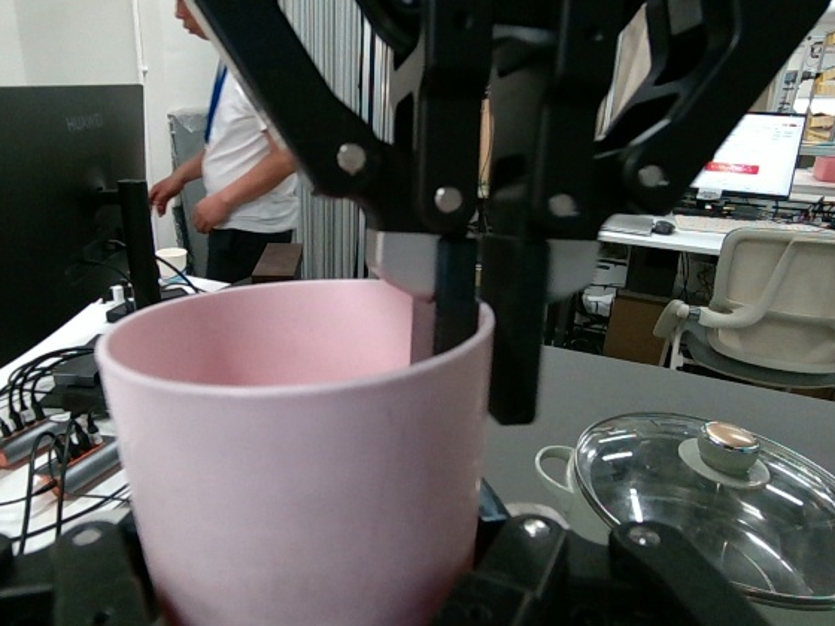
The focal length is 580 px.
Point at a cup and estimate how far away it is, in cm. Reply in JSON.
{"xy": [303, 462], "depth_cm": 7.9}
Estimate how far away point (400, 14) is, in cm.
10.8
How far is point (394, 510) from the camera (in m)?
0.085
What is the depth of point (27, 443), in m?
0.736
